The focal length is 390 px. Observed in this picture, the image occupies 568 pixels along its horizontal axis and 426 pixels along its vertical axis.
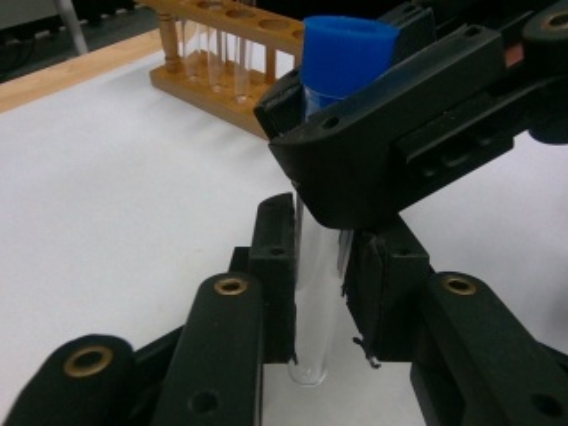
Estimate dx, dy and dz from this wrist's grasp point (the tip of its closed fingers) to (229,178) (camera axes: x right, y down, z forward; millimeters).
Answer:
(-51, -32, 171)

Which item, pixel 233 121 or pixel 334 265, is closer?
pixel 334 265

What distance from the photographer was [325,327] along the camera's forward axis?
0.310ft

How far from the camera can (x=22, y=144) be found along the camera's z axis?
0.304 meters

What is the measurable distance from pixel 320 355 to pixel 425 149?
0.206ft

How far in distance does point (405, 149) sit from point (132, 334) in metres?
0.181

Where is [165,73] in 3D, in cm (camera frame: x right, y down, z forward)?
(-11.1, -13.2, 36.2)

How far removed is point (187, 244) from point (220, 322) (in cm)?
18.5

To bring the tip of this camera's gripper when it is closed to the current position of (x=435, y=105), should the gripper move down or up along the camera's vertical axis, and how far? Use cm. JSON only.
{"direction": "up", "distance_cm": 2.4}

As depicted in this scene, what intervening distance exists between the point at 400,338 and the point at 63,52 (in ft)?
7.072

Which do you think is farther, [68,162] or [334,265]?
[68,162]

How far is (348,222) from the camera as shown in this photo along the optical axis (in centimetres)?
7.4

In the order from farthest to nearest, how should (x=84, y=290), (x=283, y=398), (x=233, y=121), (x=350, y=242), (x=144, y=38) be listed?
1. (x=144, y=38)
2. (x=233, y=121)
3. (x=84, y=290)
4. (x=283, y=398)
5. (x=350, y=242)

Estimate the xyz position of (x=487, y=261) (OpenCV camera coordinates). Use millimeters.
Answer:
(126, 30, 237)

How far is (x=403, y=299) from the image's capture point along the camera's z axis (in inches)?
2.94

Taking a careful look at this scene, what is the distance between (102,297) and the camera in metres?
0.211

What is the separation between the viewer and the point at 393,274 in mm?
73

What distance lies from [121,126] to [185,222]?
131 millimetres

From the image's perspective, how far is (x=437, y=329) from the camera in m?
0.064

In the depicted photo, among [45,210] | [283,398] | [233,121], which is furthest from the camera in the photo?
[233,121]

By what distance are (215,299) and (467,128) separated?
2.01 inches

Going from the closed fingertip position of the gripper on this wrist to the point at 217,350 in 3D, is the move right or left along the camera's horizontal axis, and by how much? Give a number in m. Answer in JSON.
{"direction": "left", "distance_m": 0.021}

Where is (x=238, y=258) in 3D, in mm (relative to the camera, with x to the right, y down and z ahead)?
(-10, 10, 88)

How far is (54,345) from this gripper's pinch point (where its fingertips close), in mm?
160

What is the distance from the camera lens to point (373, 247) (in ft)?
0.251

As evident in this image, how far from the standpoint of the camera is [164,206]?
0.856 feet

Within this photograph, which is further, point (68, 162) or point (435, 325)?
point (68, 162)
